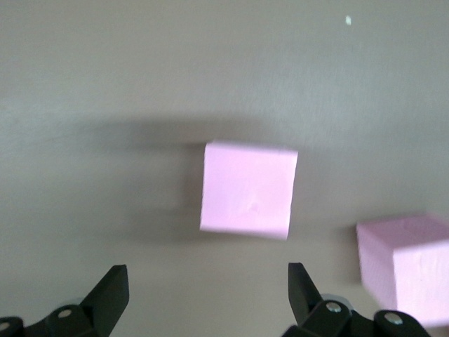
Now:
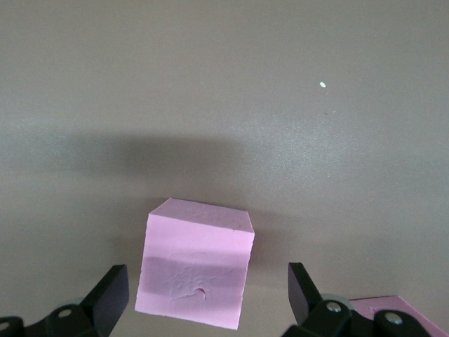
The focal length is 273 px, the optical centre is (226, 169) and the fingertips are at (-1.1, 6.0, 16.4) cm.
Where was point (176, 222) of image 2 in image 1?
[229, 151]
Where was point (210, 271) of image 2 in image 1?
[262, 188]
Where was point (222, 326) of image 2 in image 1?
[275, 232]
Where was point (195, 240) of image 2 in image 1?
[247, 163]
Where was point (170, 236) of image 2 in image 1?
[226, 163]
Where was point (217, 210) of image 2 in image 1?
[259, 143]
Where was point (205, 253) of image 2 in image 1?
[256, 173]
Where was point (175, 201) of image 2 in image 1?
[221, 139]
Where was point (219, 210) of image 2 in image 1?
[261, 143]
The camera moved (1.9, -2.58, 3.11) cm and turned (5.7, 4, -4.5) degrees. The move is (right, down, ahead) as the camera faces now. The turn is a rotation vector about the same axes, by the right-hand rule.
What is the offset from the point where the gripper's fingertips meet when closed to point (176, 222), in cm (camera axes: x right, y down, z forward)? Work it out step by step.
In image 1: (229, 151)
Lens distortion: small
Without the rotation = (229, 151) rotated by (-5.7, -4, 4.5) degrees = (210, 178)
Disparity in y = 178 - 222 = -44 px
Pixels from centre = 178 - 169 = 9 px
Depth = (focal length · move down - pixels from centre · move ahead) / disparity = (273 · (-2.58) - 9 · 3.11) / (-44) = (-704.34 - 27.99) / (-44) = -732.33 / (-44) = 16.6 cm
Right of the camera = (x - centre x) · depth / focal length = (176 - 226) · 16.6 / 273 = -3.0 cm
Down from the camera = (y - centre y) · depth / focal length = (222 - 169) · 16.6 / 273 = 3.2 cm
Offset = (right, down, depth) - fingertips = (-3.0, 3.2, 16.6) - (-1.1, 6.0, 16.4) = (-1.9, -2.8, 0.2) cm
Between the fingers? no
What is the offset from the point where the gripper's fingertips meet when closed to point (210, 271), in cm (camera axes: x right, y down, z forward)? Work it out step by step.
In image 1: (262, 188)
Lens distortion: small
Without the rotation = (262, 188) rotated by (-5.7, -4, 4.5) degrees = (240, 217)
Disparity in y = 217 - 271 = -54 px
Pixels from centre = 217 - 169 = 48 px
Depth = (focal length · move down - pixels from centre · move ahead) / disparity = (273 · (-2.58) - 48 · 3.11) / (-54) = (-704.34 - 149.28) / (-54) = -853.62 / (-54) = 15.8 cm
Right of the camera = (x - centre x) · depth / focal length = (210 - 226) · 15.8 / 273 = -0.9 cm
Down from the camera = (y - centre y) · depth / focal length = (271 - 169) · 15.8 / 273 = 5.9 cm
Offset = (right, down, depth) - fingertips = (-0.9, 5.9, 15.8) - (-1.1, 6.0, 16.4) = (0.2, -0.1, -0.6) cm
Between the fingers? yes
